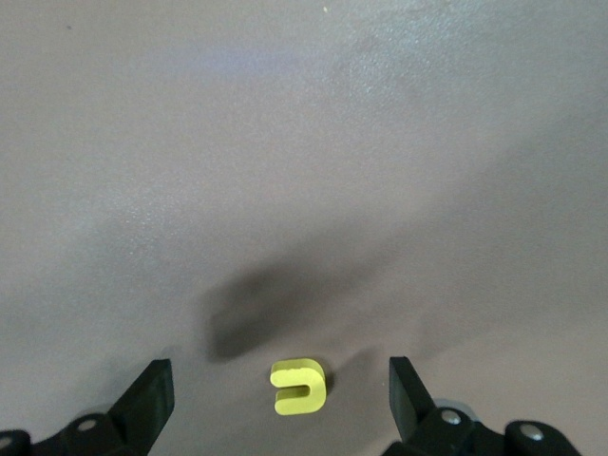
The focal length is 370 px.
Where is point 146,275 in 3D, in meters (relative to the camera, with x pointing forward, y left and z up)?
(0.163, 0.071, -0.021)

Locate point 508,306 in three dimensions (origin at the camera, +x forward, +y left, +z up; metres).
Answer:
(0.162, -0.090, -0.034)

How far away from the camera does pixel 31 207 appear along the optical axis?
15.8 cm

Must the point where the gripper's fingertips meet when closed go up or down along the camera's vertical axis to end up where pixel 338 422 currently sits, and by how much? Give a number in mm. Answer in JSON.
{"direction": "down", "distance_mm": 33}

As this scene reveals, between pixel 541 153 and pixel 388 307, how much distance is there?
90 millimetres

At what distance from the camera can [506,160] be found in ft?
0.492

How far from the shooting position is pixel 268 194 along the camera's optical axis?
0.155 meters

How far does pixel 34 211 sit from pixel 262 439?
0.148 meters

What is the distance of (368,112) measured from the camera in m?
0.147

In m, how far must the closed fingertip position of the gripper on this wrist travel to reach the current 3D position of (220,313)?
0.035

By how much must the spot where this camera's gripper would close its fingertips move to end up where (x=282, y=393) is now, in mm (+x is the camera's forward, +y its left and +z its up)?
(5, 0, -16)

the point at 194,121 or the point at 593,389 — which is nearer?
the point at 194,121

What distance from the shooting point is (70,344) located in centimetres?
17.0

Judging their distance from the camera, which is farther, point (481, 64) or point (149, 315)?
point (149, 315)

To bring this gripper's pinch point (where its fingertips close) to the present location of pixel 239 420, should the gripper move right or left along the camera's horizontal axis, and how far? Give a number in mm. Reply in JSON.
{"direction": "left", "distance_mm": 21}

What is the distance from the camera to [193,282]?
0.163 metres

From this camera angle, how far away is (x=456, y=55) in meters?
0.142

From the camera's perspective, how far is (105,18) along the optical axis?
0.467 ft

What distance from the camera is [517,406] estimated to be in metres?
0.172

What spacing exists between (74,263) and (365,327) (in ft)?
0.436

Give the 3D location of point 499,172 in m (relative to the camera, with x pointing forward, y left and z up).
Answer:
(0.151, -0.080, 0.024)

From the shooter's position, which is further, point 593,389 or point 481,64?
point 593,389

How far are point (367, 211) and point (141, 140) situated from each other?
9.8cm

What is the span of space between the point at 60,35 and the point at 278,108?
9.1cm

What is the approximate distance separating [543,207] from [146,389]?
170mm
